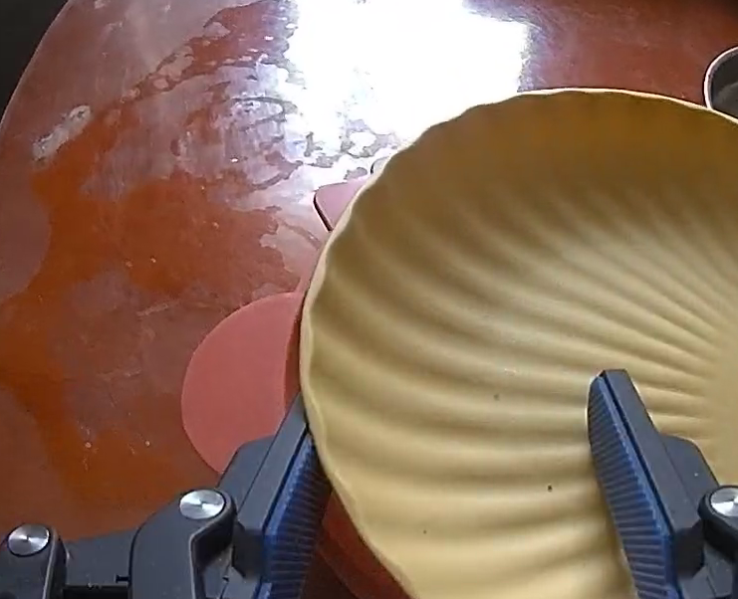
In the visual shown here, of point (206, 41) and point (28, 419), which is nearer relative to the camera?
point (28, 419)

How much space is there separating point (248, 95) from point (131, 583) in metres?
0.20

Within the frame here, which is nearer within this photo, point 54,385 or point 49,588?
point 49,588

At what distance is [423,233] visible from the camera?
13.8 cm

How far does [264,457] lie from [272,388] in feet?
0.11

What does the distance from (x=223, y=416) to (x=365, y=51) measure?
7.04 inches

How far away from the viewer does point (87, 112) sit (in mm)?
230

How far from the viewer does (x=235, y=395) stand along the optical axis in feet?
0.43

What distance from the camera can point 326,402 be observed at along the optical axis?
10.8cm

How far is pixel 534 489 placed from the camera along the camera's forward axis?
0.375 feet

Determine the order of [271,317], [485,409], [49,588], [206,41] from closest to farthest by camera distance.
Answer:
[49,588] < [485,409] < [271,317] < [206,41]

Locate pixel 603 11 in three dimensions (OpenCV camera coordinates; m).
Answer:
(0.117, -0.147, 0.270)

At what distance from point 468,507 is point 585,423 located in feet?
0.11

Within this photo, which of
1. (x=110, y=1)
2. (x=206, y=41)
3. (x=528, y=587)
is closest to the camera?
(x=528, y=587)

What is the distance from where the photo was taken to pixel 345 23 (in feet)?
0.86

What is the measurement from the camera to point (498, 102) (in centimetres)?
14.8

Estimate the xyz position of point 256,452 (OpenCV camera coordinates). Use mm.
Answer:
(-19, 25, 98)

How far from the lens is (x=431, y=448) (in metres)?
0.11

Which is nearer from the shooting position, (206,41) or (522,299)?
(522,299)

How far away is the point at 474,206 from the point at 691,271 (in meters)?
0.06

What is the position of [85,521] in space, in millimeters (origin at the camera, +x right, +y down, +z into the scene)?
(-75, 58, 139)

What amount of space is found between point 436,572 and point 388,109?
17.5cm

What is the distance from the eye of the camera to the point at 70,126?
226 millimetres
